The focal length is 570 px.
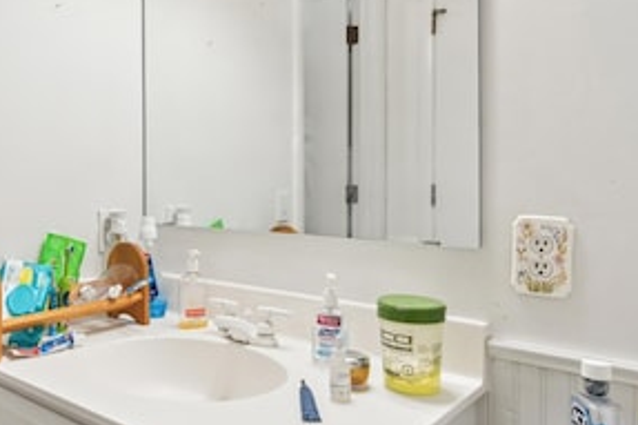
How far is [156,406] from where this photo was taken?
0.86 metres

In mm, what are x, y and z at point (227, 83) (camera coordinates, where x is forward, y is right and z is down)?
(1402, -237, -326)

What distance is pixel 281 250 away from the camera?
4.35 feet

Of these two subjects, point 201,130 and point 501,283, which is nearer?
point 501,283

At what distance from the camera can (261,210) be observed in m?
1.36

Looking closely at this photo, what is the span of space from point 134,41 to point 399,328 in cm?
102

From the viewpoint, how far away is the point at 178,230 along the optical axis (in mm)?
1485

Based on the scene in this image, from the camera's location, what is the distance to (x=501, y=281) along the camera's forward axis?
1.07 meters

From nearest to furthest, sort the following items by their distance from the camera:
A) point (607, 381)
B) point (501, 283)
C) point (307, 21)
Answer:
1. point (607, 381)
2. point (501, 283)
3. point (307, 21)

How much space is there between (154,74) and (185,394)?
2.71 ft

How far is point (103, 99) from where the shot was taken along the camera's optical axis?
54.7 inches

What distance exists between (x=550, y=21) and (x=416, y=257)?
46 centimetres

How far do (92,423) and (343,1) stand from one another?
95 centimetres

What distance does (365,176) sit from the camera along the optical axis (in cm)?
122

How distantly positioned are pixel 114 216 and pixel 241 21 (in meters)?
0.59

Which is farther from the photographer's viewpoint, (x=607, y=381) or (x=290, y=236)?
(x=290, y=236)

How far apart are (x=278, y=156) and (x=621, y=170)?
648 mm

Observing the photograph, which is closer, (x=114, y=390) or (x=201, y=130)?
(x=114, y=390)

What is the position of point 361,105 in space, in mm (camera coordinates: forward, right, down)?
(1225, 73, -226)

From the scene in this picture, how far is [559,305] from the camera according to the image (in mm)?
1030

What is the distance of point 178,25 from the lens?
4.72 feet

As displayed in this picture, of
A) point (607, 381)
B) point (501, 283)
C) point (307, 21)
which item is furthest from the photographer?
point (307, 21)

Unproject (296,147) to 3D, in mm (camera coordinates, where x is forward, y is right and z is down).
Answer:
(1305, -63, -149)
